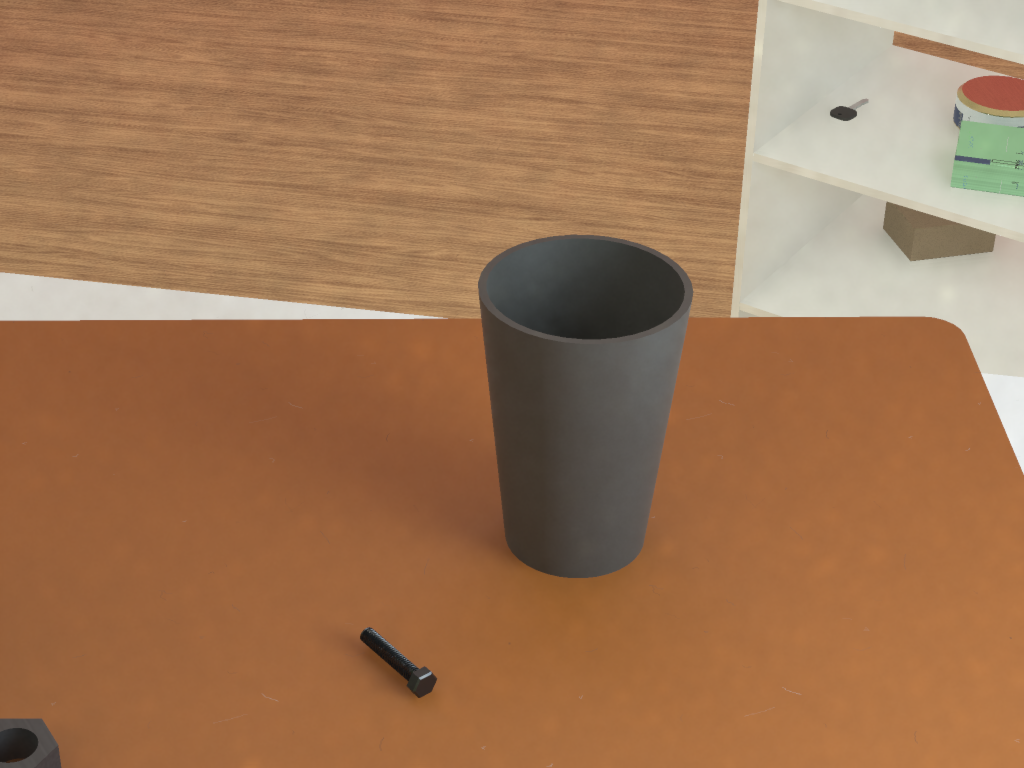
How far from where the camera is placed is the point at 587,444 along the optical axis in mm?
734

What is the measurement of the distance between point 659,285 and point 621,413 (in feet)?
0.191

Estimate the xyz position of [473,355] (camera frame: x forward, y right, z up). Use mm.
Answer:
(905, -17, 12)

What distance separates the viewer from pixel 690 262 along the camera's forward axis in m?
2.383

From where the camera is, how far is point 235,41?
9.442 ft

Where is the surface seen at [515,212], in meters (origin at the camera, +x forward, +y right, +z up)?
(2.476, 0.004, 0.205)

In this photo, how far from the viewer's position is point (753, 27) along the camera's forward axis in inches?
116.21

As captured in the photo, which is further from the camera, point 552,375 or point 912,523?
point 912,523

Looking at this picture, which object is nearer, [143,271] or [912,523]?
[912,523]

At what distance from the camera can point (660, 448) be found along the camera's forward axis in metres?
0.761

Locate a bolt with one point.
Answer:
(400, 663)

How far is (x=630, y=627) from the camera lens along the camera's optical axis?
752mm

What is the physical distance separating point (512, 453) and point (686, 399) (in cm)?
14.8

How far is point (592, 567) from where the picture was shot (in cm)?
77.3

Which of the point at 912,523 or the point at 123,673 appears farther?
the point at 912,523

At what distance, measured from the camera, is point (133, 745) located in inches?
27.40

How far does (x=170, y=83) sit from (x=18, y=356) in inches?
75.51

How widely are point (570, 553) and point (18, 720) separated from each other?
0.684 feet
